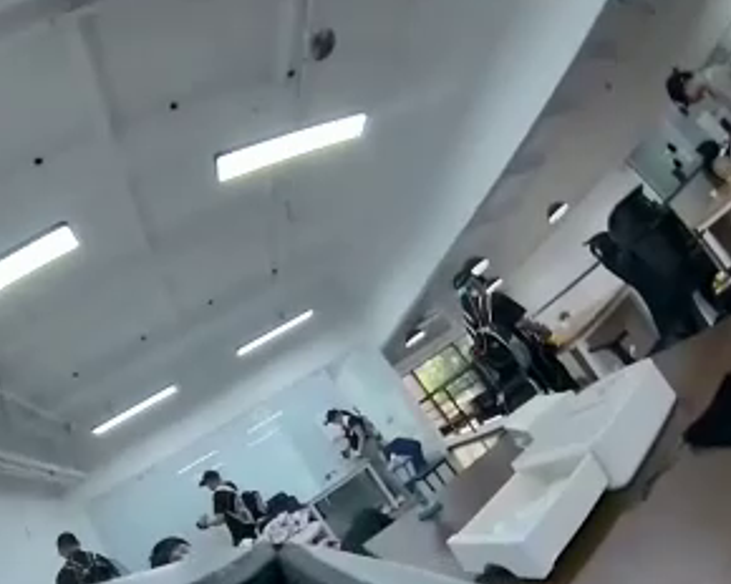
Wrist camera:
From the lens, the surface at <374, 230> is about 5001 millimetres away.
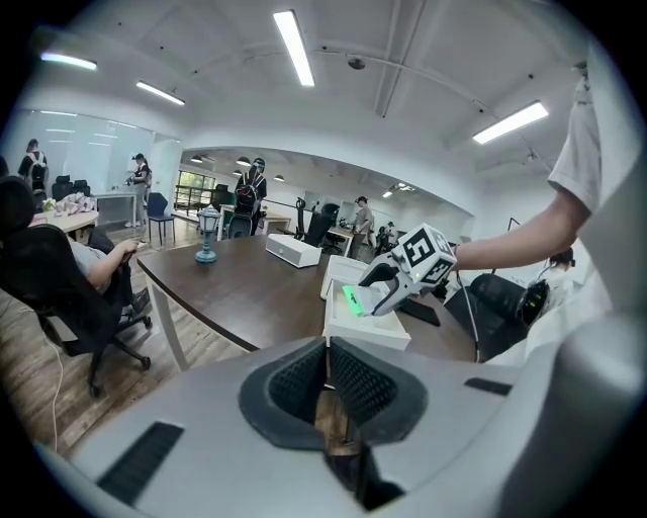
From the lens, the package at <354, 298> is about 304 millimetres away.
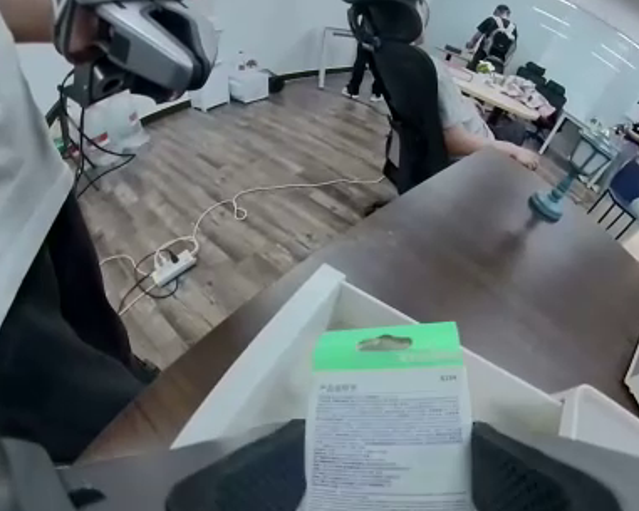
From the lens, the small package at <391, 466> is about 71 millimetres away.
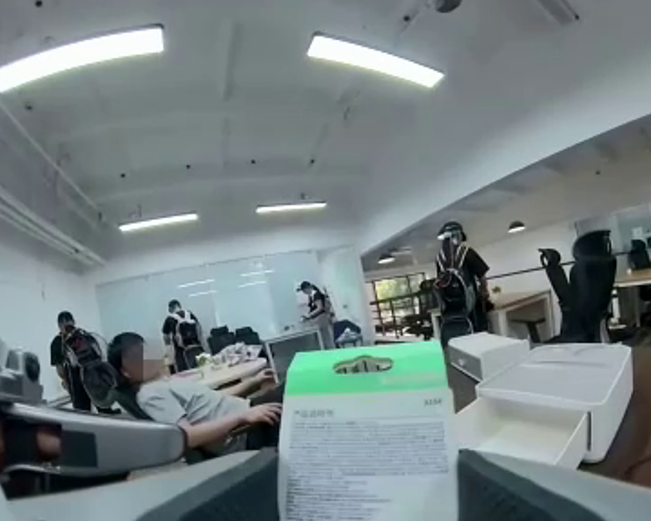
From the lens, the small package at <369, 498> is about 71 millimetres away.
